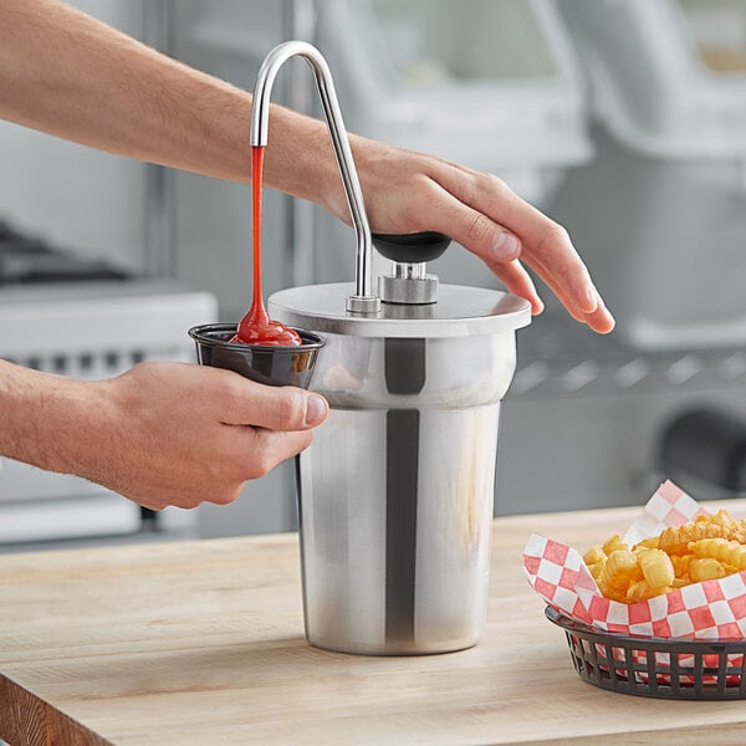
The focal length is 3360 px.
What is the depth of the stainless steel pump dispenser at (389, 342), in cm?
196.5
